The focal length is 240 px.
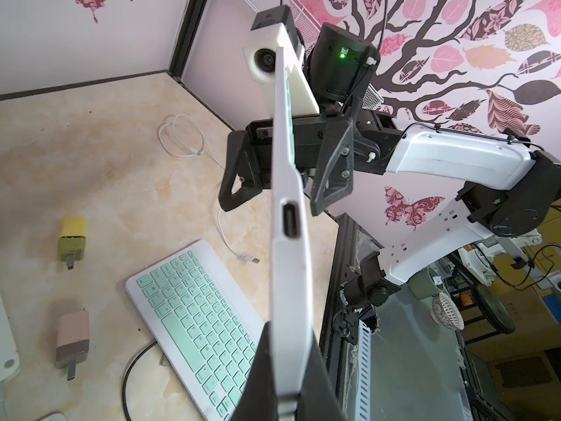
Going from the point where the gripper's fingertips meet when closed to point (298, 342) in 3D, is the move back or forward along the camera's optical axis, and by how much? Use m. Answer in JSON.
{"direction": "back", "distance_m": 0.035}

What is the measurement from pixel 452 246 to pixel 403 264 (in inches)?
3.55

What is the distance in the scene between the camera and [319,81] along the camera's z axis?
262mm

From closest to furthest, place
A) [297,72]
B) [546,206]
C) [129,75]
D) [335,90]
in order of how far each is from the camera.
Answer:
1. [297,72]
2. [335,90]
3. [546,206]
4. [129,75]

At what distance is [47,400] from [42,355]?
0.142 ft

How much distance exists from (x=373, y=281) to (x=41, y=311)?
54.1cm

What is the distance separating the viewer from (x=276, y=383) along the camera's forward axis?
0.204 feet

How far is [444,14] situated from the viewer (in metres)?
0.52

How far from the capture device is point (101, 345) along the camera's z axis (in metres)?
0.31

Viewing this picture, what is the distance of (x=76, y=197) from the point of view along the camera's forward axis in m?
0.38

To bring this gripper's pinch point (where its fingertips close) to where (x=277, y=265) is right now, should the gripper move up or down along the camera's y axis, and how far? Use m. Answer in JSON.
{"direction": "up", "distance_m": 0.034}

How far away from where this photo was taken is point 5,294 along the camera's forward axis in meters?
0.28

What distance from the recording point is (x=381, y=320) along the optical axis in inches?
25.58

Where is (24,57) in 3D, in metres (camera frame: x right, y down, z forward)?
(-0.459, -0.256, 0.417)

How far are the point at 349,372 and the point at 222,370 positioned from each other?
0.28 m

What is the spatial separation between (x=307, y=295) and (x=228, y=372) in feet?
1.23

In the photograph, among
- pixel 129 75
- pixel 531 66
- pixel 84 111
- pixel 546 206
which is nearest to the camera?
pixel 546 206

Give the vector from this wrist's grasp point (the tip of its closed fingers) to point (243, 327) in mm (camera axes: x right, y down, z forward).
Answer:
(-65, 142, 319)

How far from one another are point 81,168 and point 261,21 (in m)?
0.41

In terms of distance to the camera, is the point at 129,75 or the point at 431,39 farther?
the point at 129,75

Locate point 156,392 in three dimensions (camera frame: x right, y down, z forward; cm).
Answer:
(-15.9, 21.9, 31.2)

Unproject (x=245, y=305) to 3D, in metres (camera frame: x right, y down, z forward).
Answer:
(-0.063, 0.164, 0.441)

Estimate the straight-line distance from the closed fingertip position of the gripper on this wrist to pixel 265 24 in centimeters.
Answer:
19.6

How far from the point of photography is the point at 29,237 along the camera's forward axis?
322mm

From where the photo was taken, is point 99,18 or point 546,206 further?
point 99,18

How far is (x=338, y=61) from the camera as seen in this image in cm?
25.0

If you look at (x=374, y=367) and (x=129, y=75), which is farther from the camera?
(x=129, y=75)
